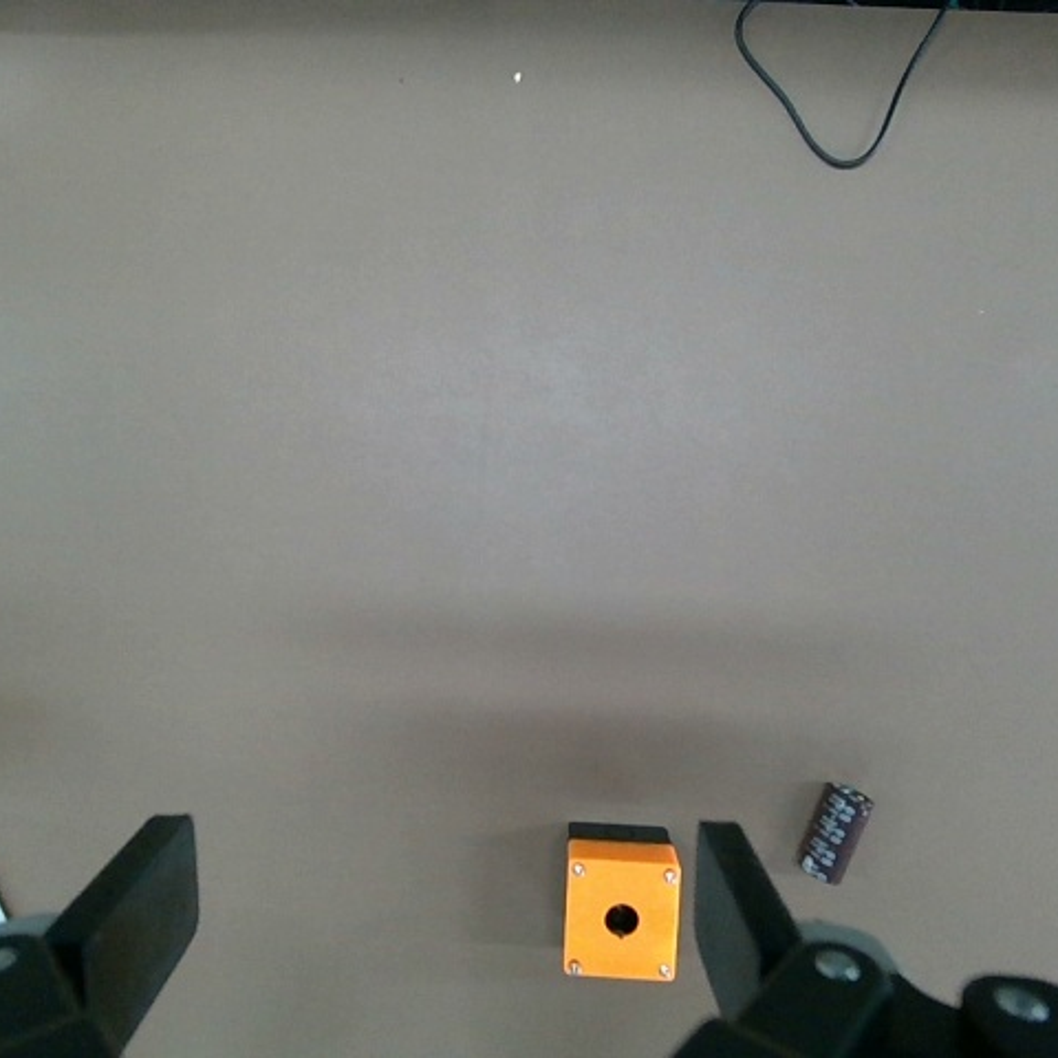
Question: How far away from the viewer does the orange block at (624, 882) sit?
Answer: That's 54.3 cm.

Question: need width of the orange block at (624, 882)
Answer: I'd put it at 7.2 cm.

